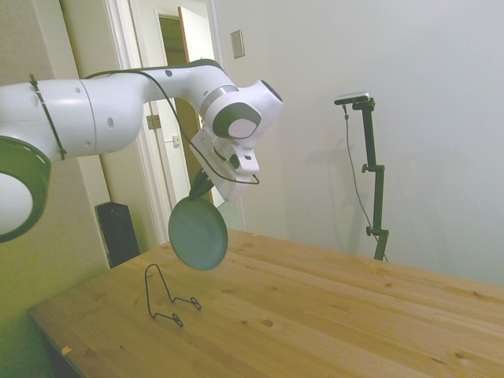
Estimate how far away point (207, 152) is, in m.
0.75
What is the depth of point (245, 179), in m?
0.70
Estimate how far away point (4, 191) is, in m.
0.32
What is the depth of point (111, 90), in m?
0.44
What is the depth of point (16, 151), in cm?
34.9
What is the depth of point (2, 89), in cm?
37.7
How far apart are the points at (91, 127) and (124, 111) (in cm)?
5.0
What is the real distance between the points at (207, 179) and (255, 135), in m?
0.17
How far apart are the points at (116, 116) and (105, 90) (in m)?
0.04
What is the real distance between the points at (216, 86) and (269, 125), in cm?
14.8
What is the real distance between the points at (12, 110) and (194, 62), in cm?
34.0
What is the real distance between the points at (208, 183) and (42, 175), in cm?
41.5
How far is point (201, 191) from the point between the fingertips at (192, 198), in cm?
4.8
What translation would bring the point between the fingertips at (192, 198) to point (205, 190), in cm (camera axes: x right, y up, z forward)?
3.9, 2.1, -2.6
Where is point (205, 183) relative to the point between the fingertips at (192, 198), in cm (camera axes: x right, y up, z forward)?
4.0, 3.9, -4.6
